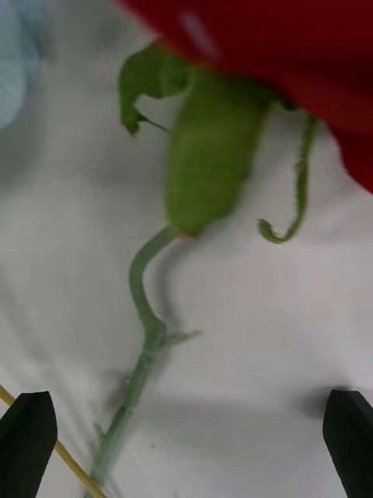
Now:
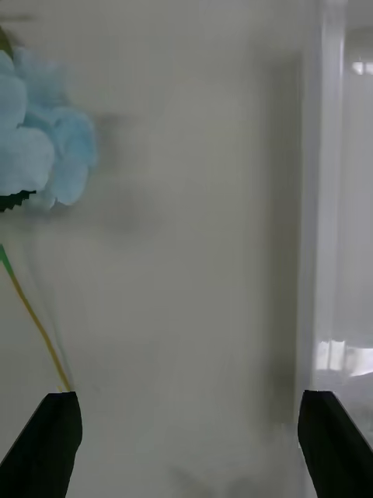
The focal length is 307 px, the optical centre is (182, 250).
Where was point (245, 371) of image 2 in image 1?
out of view
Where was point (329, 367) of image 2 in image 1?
out of view
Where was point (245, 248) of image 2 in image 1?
out of view
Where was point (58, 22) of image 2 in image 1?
out of view
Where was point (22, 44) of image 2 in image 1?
out of view
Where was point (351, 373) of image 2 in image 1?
out of view
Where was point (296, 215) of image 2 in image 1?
out of view
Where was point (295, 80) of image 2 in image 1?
out of view
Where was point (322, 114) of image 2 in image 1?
out of view
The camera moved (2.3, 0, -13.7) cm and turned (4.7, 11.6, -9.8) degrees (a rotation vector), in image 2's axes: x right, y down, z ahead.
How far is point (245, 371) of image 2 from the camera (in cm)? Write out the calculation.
Same point in image 1: out of view, so can't triangulate
Estimated depth ~ 24.7 cm
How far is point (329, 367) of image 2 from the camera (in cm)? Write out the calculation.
Same point in image 1: out of view, so can't triangulate
Estimated depth ~ 23.9 cm
